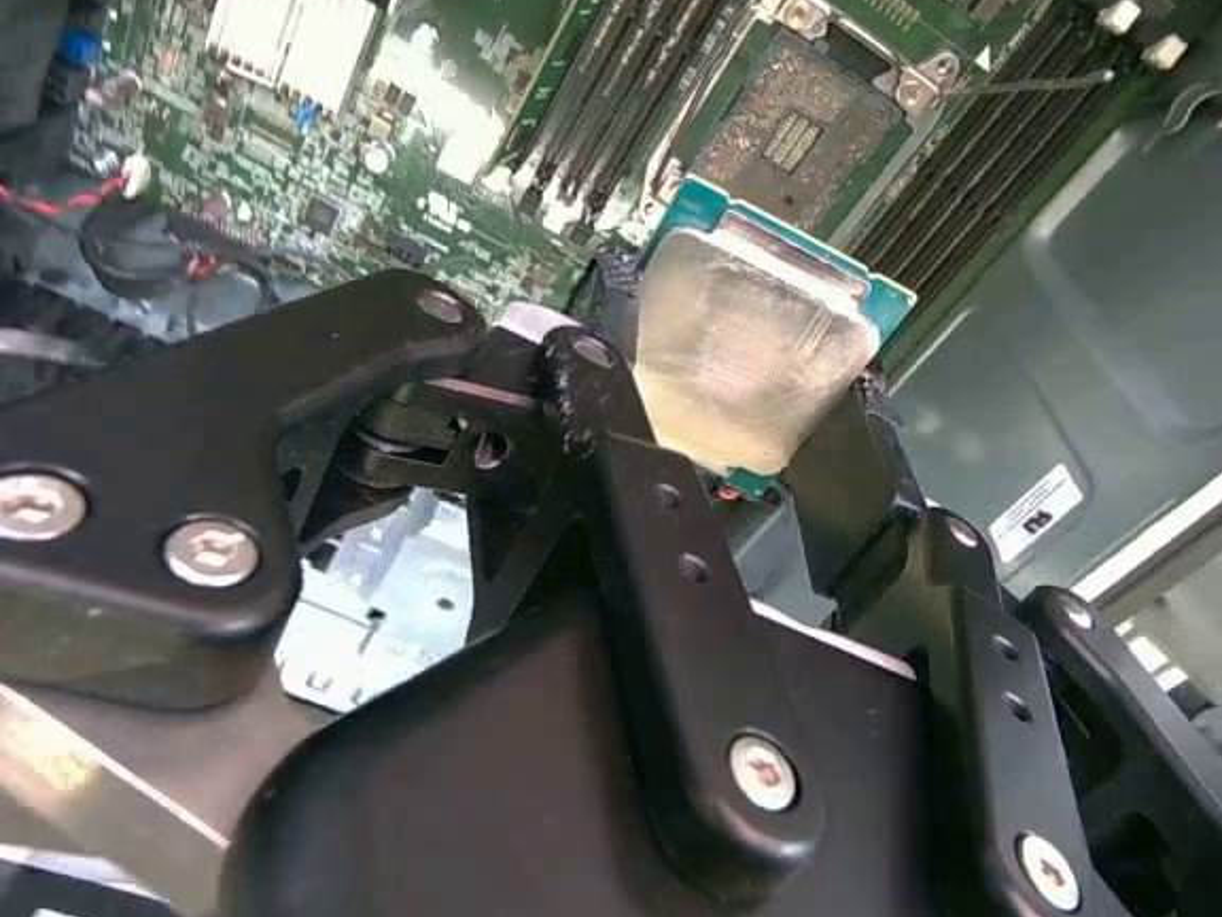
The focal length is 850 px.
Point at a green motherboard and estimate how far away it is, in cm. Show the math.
Position in the image: (478, 128)
Edge pixels: (92, 109), (1116, 109)
Span in pixels = 1116 - 92 = 1024 px
Real span: about 34.9 cm
Distance = focal length * real span / span in pixels = 850 * 34.9 / 1024 = 29.0 cm
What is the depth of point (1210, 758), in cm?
9.4
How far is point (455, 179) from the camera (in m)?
0.30
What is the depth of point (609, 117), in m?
0.28
